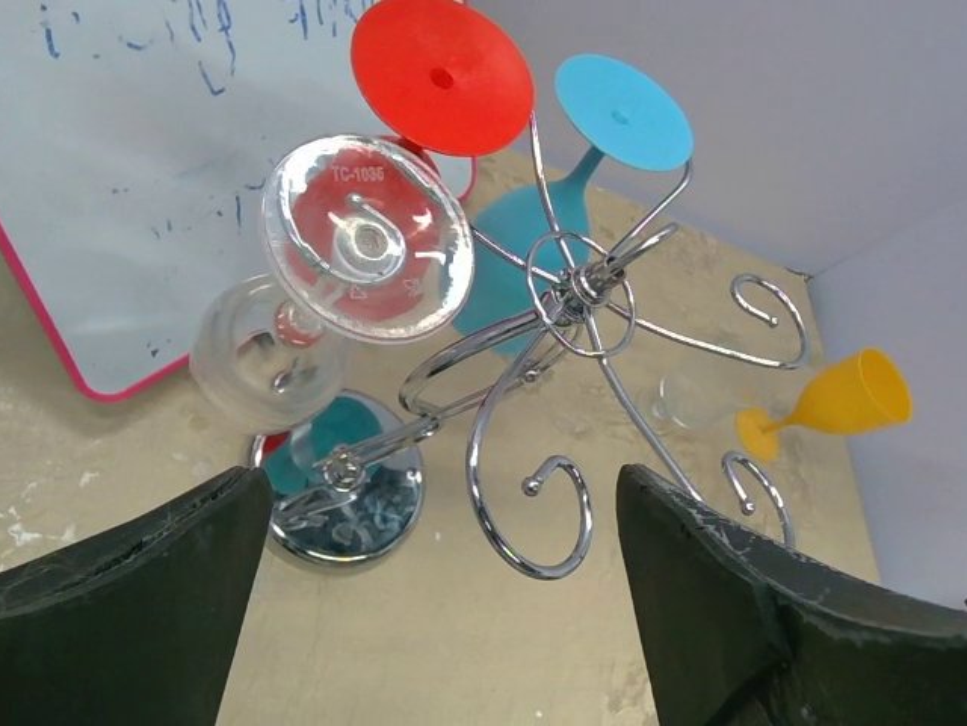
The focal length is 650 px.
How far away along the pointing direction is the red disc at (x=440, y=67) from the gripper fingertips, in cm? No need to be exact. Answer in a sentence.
The remaining forward travel before the fingers are even with the red disc at (x=440, y=67) is 18 cm.
